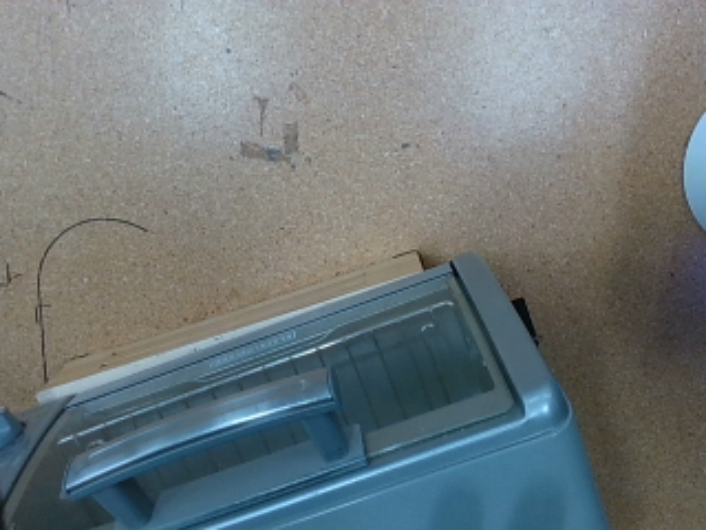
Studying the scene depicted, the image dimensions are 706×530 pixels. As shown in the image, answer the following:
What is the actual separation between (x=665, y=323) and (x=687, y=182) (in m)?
0.117

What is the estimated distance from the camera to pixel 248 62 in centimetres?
50.8

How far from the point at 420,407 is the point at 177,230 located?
0.244 meters

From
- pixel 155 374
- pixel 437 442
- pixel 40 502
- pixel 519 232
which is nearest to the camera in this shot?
pixel 437 442

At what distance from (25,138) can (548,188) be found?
406 millimetres

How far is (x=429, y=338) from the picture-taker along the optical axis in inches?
16.54

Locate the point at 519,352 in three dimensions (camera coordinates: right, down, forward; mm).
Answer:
(78, 45, 340)

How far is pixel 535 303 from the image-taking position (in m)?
0.554

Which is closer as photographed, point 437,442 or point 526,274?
point 437,442

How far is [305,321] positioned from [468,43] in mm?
239

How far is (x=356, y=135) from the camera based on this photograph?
20.51 inches

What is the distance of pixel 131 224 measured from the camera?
1.760ft

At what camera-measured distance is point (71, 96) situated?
1.686ft

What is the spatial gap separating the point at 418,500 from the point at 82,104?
387 mm

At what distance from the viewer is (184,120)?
1.701 feet

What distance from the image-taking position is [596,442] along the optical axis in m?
0.583

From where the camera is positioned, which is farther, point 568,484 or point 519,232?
point 519,232

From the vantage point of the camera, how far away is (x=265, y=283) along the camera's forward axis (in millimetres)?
549

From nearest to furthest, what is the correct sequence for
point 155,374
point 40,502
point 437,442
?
point 437,442 < point 40,502 < point 155,374

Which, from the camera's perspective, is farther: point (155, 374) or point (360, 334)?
point (155, 374)

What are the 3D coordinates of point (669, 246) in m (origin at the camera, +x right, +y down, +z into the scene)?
(0.244, -0.014, 0.542)

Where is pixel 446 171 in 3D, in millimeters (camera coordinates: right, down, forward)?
(64, -73, 528)

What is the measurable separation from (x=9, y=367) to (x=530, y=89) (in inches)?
18.82
